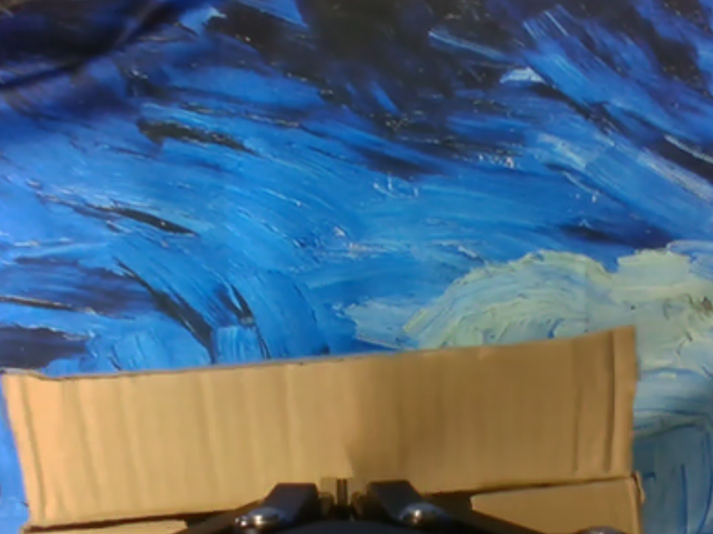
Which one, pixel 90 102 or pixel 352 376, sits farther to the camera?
pixel 90 102

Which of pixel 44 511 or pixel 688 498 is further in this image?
pixel 688 498

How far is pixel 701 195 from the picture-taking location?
427mm

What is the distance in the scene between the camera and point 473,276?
0.424m

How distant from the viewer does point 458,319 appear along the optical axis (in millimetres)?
423

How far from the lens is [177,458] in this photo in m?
0.263

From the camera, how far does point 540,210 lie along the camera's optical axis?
42.6 cm

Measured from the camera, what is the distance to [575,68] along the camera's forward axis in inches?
16.93

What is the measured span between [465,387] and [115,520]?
0.400 ft

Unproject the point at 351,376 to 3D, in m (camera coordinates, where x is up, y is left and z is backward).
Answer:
(-0.035, 0.002, -0.265)

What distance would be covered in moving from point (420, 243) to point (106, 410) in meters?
0.205

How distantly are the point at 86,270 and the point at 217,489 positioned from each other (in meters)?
0.199

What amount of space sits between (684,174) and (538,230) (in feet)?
0.266

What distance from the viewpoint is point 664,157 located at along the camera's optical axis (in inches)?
16.87

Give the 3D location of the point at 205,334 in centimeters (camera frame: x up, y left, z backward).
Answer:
(-3.5, 7.7, -42.2)

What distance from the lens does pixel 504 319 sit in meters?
0.423

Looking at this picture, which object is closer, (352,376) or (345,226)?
(352,376)

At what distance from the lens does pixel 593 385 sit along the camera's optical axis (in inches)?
10.55

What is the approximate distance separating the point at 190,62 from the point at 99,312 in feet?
0.447

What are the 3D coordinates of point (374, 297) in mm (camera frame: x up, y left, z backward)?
(-16, -9, -423)

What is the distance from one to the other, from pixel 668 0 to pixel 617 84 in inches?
2.04
